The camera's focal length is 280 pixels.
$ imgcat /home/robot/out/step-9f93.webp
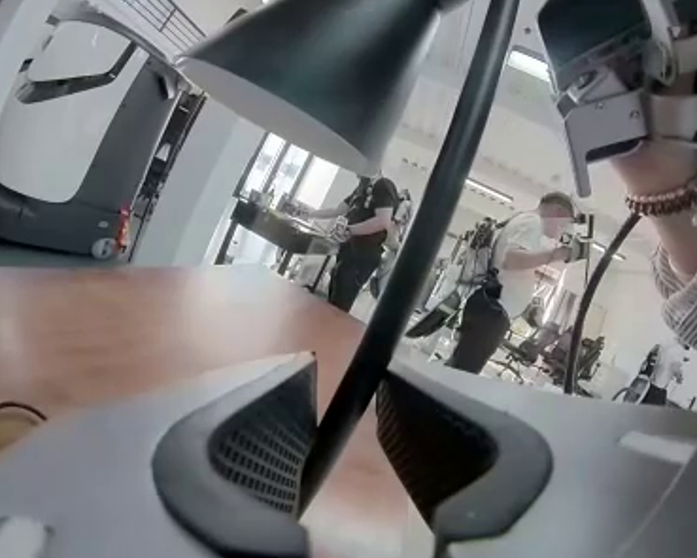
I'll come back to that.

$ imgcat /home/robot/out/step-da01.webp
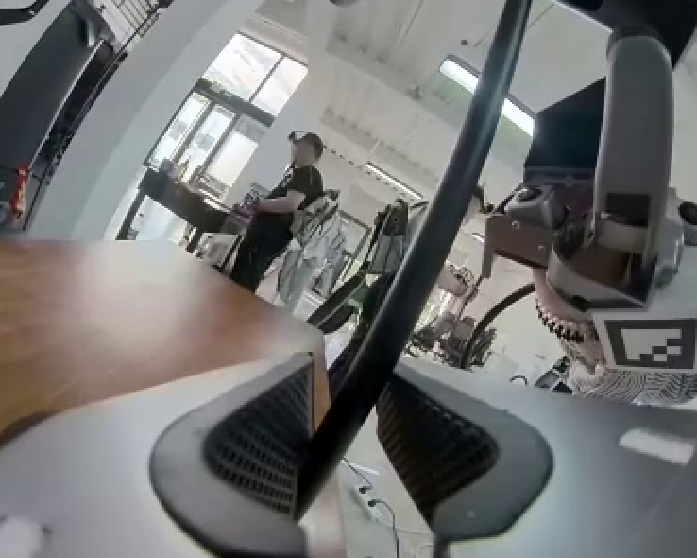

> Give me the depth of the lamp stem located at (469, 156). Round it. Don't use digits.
eight centimetres
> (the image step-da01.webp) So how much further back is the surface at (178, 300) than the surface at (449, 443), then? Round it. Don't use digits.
forty-nine centimetres
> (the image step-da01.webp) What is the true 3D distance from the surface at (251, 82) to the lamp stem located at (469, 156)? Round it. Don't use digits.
six hundred twenty-five centimetres
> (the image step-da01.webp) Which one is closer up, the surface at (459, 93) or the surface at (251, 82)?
the surface at (459, 93)
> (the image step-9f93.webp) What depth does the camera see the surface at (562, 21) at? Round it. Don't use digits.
eleven centimetres
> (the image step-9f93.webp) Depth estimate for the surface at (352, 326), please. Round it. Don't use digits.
ninety centimetres
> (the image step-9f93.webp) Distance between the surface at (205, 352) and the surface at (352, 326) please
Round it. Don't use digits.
fifty-three centimetres
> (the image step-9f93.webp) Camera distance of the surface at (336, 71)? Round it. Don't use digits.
nine centimetres
